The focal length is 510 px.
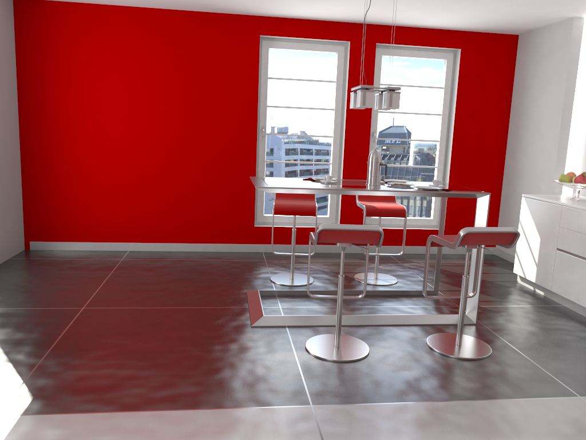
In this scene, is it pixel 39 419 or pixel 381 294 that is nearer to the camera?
pixel 39 419

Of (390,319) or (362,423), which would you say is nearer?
(362,423)

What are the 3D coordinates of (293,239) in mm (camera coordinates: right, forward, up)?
(8, 4735, -179)

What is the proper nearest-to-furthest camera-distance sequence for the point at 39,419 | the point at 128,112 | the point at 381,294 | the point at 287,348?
1. the point at 39,419
2. the point at 287,348
3. the point at 381,294
4. the point at 128,112

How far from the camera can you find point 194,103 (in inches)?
217

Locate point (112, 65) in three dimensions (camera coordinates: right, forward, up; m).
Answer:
(-1.90, 5.34, 1.63)

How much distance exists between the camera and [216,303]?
407cm

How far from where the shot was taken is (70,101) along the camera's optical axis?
5.35m

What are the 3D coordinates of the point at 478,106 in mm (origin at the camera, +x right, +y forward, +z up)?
(2170, 5948, 1325)

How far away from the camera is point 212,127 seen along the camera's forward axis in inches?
220

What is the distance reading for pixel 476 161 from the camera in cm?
606

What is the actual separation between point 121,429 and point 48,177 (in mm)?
3898

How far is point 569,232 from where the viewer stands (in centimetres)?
426

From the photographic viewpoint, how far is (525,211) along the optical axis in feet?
16.0

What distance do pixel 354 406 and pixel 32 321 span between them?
2.35 m

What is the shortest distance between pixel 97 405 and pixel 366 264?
5.92ft

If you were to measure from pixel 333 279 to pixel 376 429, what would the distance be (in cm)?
251

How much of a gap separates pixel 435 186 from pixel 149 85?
327 cm

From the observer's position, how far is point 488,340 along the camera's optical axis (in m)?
3.55

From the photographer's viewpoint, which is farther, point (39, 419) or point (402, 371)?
point (402, 371)

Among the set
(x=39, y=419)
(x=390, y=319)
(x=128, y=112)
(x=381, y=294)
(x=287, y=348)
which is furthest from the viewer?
(x=128, y=112)

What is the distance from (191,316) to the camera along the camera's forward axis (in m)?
3.76

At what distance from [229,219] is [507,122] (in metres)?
3.48
